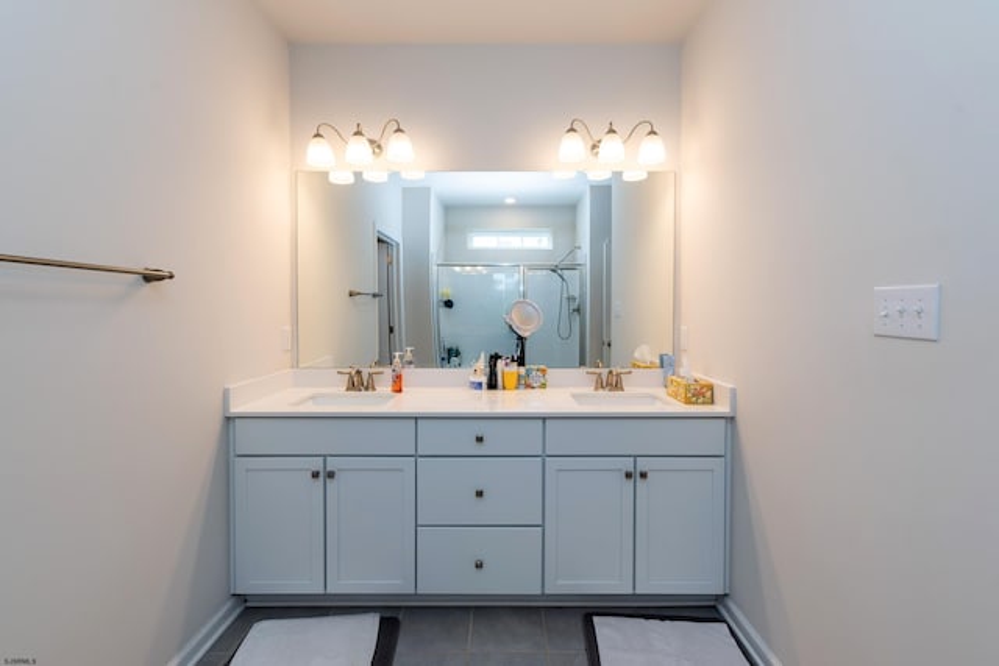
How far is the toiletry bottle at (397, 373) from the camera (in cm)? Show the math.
Endpoints: (397, 352), (396, 393)
Real span ≈ 20.6 cm
Span in the image = √((397 − 396)² + (393 − 352)²) = 41 px
Focal length ≈ 480 px
Depth = focal length × real span / span in the image = 480 × 20.6 / 41 = 241.2 cm
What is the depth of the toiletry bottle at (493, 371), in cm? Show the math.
Endpoints: (495, 352), (491, 390)
Real span ≈ 19.1 cm
Span in the image = √((495 − 491)² + (390 − 352)²) = 38 px
Depth = focal length × real span / span in the image = 480 × 19.1 / 38 = 241.3 cm
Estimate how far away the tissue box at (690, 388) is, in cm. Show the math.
Endpoints: (666, 387), (714, 394)
Real span ≈ 20.4 cm
Span in the image = √((714 − 666)² + (394 − 387)²) = 49 px
Depth = focal length × real span / span in the image = 480 × 20.4 / 49 = 199.8 cm
